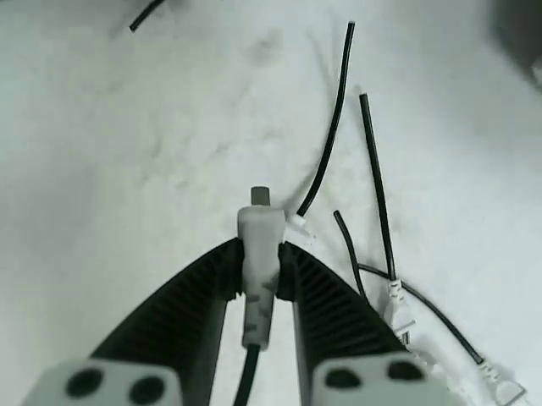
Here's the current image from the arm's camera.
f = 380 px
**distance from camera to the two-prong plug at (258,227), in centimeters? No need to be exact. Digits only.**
14

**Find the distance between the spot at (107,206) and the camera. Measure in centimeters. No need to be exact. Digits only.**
26

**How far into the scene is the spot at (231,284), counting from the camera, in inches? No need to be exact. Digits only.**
5

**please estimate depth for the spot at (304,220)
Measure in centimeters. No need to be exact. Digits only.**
27

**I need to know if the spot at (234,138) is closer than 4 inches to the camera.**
No

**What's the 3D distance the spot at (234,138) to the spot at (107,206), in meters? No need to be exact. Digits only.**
0.10

